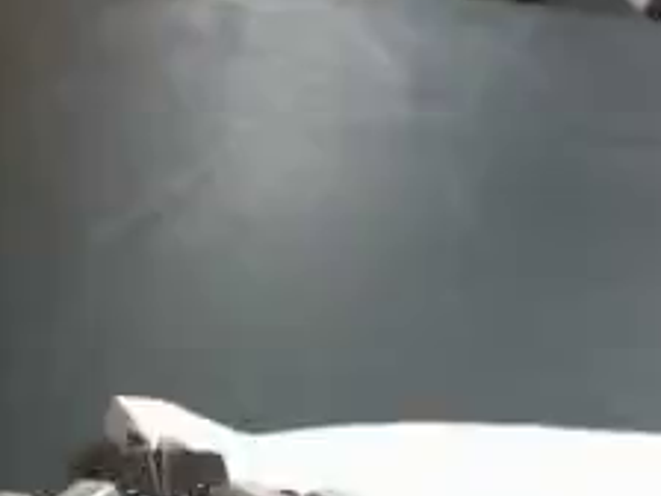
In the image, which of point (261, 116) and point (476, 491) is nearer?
point (476, 491)

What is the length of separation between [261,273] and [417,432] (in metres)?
0.076

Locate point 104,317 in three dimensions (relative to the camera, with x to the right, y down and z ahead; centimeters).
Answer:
(-6.6, 2.1, 28.1)

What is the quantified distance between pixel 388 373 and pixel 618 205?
15.8 cm

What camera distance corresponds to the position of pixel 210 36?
46.2cm

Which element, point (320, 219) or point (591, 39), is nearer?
point (320, 219)

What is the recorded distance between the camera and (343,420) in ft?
0.893

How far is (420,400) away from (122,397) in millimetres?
85

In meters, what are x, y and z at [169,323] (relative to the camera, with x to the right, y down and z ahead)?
(-0.048, 0.022, 0.287)

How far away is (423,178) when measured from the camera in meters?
0.395

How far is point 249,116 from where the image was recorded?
15.93 inches

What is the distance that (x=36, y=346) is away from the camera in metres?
0.264

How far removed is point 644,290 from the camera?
364 mm

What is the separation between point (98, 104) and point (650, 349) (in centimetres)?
21.6

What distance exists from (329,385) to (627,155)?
223 mm

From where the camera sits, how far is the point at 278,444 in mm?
255

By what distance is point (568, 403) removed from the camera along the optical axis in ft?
0.991

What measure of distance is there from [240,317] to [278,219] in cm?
6.0

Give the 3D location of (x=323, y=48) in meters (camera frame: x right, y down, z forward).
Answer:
(-0.005, -0.096, 0.477)

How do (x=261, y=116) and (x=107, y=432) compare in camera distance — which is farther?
(x=261, y=116)

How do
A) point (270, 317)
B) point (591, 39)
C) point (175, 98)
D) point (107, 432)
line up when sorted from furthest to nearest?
1. point (591, 39)
2. point (175, 98)
3. point (270, 317)
4. point (107, 432)

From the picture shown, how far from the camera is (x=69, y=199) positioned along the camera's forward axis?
327 mm

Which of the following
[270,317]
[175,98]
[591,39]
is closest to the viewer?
[270,317]
